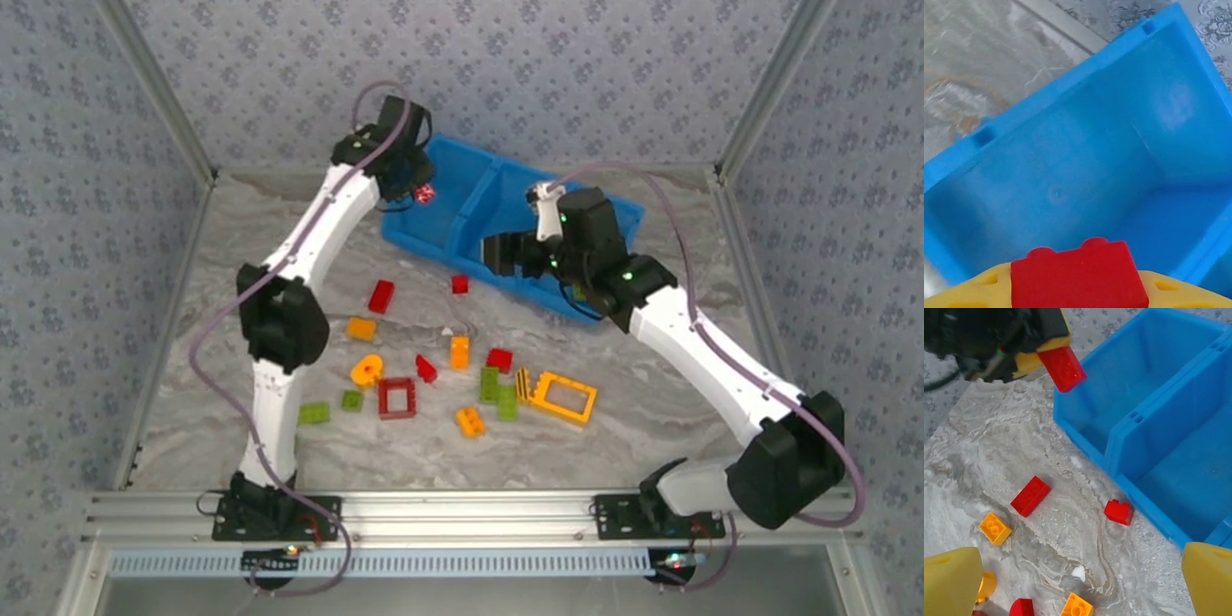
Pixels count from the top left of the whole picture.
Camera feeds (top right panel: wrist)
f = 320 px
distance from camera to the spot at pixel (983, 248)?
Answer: 257 mm
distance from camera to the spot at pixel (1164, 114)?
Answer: 289 mm
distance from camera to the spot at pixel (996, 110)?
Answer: 280 mm
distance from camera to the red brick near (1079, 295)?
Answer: 70 mm
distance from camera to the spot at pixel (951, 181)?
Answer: 254 mm
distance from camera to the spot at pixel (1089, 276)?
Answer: 74 mm
